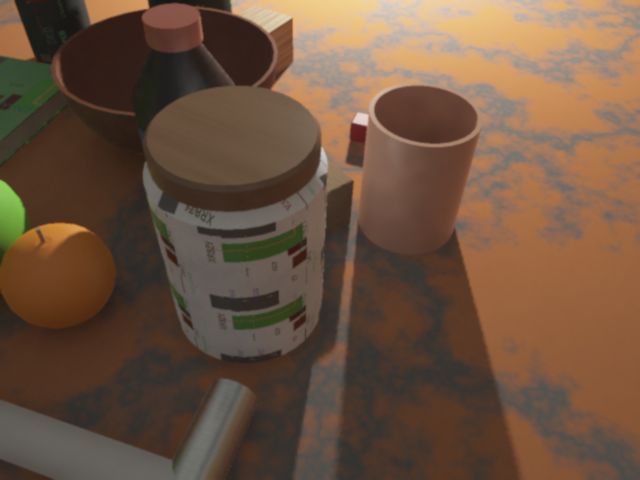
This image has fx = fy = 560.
Question: How much farther away does the spot at pixel (25,83) sit than the jar at (240,218)?
[A] 14.6 inches
[B] 9.9 inches
[C] 21.6 inches
[D] 31.9 inches
Answer: B

Question: how far away is the block at (359,128) from the camera in this shot
[A] 9.0 inches
[B] 18.2 inches
Answer: B

Question: What's the camera's distance to the spot at pixel (363,470)?
[A] 22.1 inches
[B] 11.1 inches
[C] 5.6 inches
[D] 43.9 inches
Answer: B

